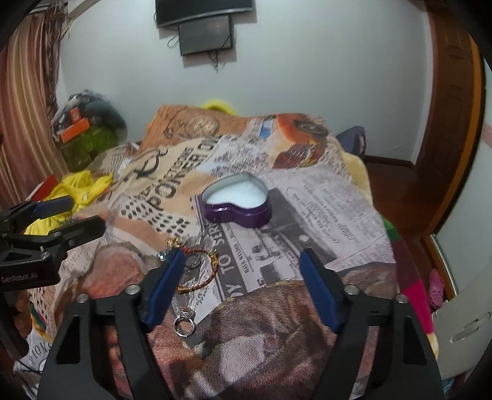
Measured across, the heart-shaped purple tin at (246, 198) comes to 101 mm.
